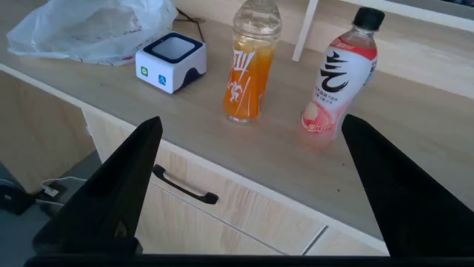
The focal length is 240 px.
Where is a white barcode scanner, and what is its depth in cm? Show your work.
Location: (170, 61)
Edge pixels: (142, 79), (204, 43)
Span in the image = sqrt((204 - 142)^2 + (79 - 43)^2) = 72 px
Actual span ≈ 14.1 cm
Depth = focal length * actual span / span in the image = 240 * 14.1 / 72 = 47.0 cm
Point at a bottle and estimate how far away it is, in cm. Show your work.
Location: (349, 63)
Edge pixels: (324, 61), (363, 85)
Span in the image = sqrt((363 - 324)^2 + (85 - 61)^2) = 46 px
Actual span ≈ 5.8 cm
Depth = focal length * actual span / span in the image = 240 * 5.8 / 46 = 30.3 cm
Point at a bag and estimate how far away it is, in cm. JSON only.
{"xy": [86, 30], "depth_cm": 63.3}
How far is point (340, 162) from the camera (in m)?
0.40
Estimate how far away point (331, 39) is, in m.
0.65
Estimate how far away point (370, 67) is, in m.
0.29
